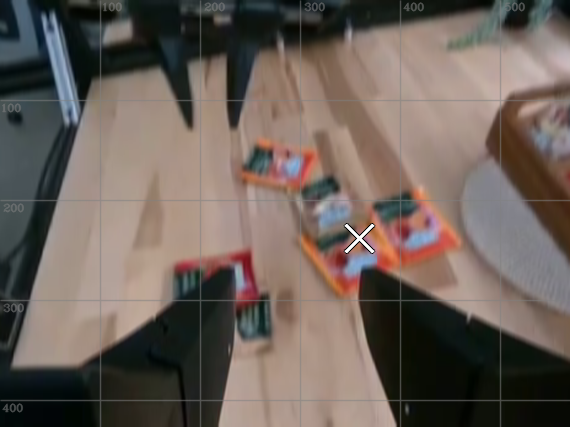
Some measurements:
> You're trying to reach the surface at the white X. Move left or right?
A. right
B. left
A
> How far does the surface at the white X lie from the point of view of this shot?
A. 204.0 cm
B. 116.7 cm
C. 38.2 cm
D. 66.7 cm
C
